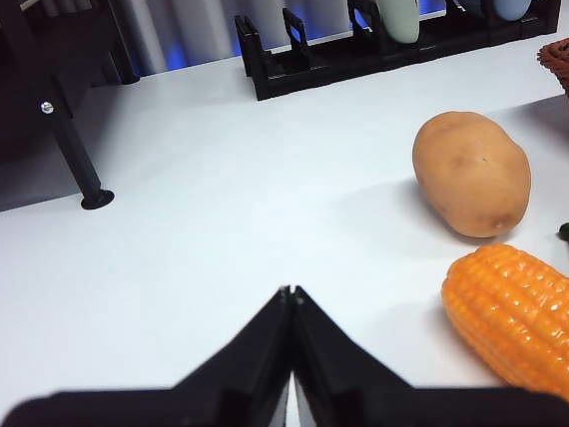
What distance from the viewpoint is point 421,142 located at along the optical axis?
0.289 metres

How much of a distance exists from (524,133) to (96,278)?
36.7cm

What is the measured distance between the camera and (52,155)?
51.7 cm

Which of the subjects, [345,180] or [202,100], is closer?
[345,180]

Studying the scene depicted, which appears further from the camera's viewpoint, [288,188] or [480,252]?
[288,188]

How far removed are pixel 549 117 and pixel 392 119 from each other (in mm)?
139

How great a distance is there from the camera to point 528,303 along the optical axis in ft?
0.615

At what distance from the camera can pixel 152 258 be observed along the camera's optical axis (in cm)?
33.5

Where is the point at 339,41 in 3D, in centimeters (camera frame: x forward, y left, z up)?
(63.6, -7.8, 24.2)

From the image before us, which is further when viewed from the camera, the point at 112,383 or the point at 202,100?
the point at 202,100

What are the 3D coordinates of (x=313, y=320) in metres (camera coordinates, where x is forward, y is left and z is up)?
(0.106, -0.007, -0.025)

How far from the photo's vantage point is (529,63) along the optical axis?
0.514m

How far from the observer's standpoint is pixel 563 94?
0.435m

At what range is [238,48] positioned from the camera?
2.423 feet

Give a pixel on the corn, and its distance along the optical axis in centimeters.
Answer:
(529,318), 18.4 centimeters

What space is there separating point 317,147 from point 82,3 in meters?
0.451

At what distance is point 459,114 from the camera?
29.0cm

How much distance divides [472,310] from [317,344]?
0.432 ft
